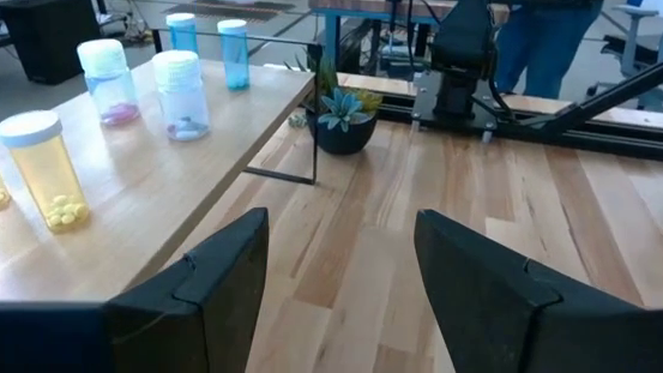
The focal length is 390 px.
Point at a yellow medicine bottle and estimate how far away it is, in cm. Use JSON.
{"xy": [30, 128], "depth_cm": 18.6}
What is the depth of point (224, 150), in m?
0.291
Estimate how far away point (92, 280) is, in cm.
18.8
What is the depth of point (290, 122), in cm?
64.4
